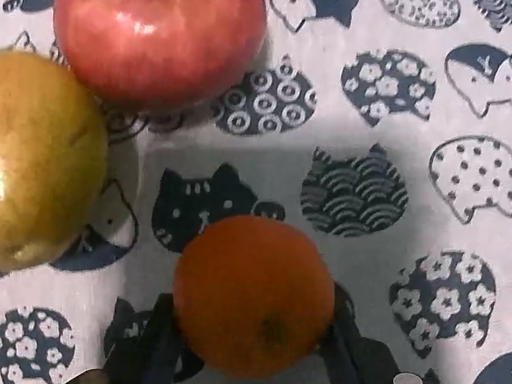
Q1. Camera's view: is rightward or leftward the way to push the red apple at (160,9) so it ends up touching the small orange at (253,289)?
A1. rightward

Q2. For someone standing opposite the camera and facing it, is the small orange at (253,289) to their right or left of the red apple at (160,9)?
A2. left

